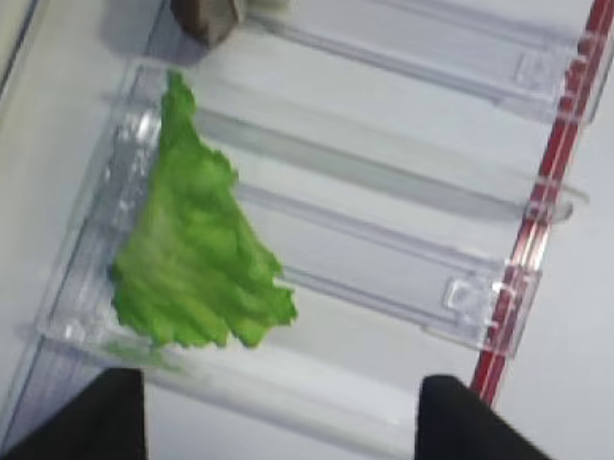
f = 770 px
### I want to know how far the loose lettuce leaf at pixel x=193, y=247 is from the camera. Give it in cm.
25.3 cm

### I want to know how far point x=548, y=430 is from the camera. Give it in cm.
31.3 cm

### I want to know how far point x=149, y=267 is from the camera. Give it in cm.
27.9 cm

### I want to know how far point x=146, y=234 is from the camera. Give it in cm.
26.9 cm

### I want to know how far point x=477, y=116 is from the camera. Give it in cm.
33.0 cm

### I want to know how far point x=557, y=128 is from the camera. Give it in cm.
32.9 cm

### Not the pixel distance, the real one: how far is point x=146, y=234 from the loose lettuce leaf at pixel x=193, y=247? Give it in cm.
2.5 cm

